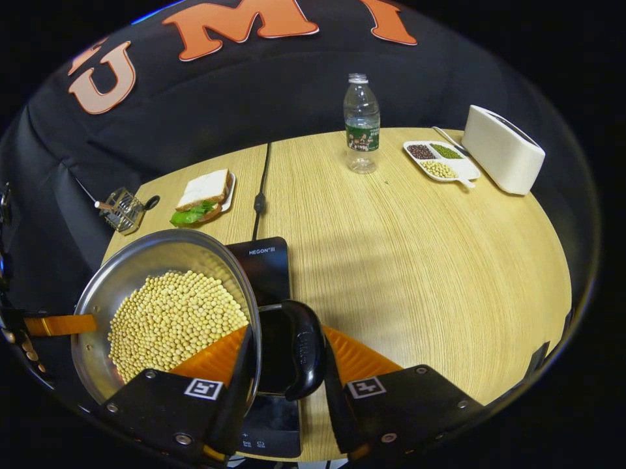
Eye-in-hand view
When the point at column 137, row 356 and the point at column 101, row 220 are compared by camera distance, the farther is the point at column 101, row 220.
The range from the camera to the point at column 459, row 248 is 265mm.
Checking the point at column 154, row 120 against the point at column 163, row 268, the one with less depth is the point at column 163, row 268.
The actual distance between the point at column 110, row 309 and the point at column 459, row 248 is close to 506mm.
